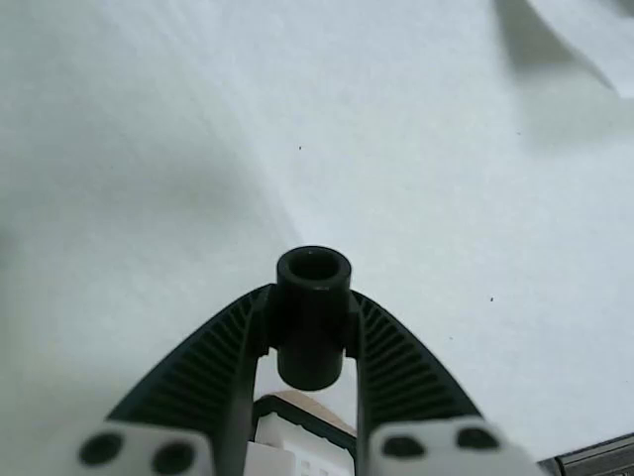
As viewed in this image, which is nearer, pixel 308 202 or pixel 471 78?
pixel 471 78

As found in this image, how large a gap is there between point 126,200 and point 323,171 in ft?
0.284

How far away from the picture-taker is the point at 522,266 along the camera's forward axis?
0.652ft

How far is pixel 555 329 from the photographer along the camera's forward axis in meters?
0.210

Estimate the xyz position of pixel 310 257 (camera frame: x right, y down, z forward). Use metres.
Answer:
(-0.005, 0.006, 0.132)

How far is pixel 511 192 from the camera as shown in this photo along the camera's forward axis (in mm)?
187

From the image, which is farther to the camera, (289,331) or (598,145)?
(598,145)

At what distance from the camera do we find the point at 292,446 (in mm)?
236

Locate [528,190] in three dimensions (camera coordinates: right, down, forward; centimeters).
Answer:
(8.3, -2.0, 18.6)

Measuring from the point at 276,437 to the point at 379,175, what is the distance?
0.147 metres

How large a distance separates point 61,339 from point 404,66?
0.673 feet

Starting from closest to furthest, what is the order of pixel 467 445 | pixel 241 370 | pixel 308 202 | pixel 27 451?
pixel 467 445 → pixel 241 370 → pixel 308 202 → pixel 27 451

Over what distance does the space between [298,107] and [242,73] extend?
0.025 meters

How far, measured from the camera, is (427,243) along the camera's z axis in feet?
0.644

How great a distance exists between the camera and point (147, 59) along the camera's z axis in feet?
0.565

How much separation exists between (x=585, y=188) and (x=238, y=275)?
0.154 metres

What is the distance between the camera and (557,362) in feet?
0.711

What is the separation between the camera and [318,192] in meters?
0.189

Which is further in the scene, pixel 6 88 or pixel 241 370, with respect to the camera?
pixel 6 88

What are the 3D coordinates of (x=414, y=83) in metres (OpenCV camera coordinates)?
(0.033, -0.059, 0.172)

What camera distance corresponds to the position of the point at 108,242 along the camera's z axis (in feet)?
0.662

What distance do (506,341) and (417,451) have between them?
0.156m

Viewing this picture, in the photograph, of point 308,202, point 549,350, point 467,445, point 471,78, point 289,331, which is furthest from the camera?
point 549,350
